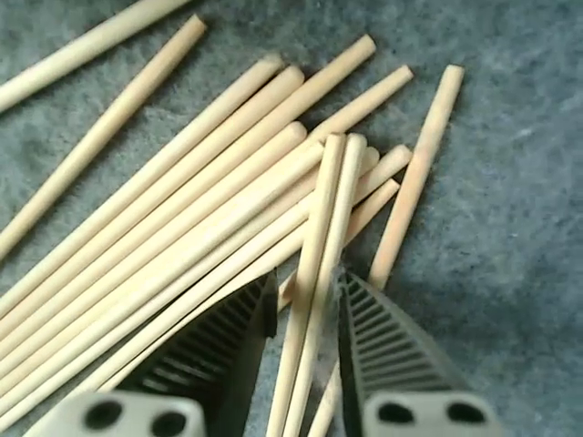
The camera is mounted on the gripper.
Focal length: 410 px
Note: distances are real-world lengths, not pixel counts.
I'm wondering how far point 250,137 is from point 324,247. 3.7 cm
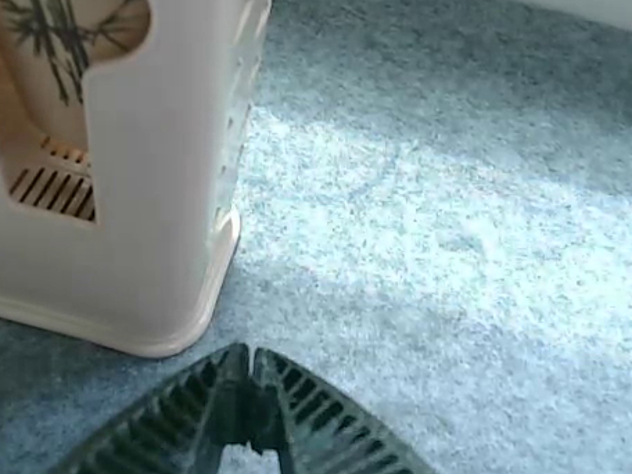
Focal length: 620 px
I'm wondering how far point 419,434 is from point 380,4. 24.7 cm
